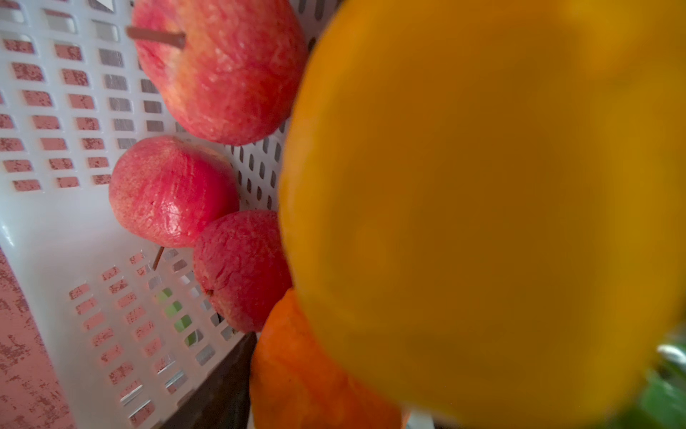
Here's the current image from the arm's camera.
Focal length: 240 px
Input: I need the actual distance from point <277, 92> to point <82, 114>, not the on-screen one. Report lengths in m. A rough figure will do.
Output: 0.12 m
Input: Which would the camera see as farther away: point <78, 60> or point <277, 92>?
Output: Point <78, 60>
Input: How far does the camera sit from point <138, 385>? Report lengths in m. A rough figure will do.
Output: 0.11 m
